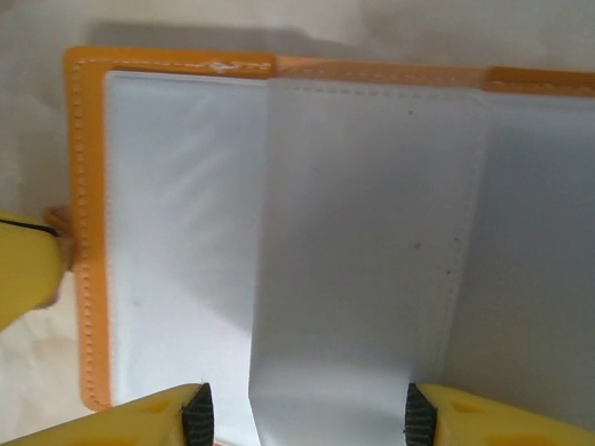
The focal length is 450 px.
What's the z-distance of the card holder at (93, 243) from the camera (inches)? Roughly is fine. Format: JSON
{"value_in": 5}
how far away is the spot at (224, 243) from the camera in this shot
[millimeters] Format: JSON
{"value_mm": 116}
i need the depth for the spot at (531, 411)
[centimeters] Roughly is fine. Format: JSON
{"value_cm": 9}
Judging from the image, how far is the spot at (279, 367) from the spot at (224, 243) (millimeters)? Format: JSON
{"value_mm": 34}
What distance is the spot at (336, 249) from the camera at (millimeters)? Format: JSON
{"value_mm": 101}
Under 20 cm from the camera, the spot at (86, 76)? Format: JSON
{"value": true}
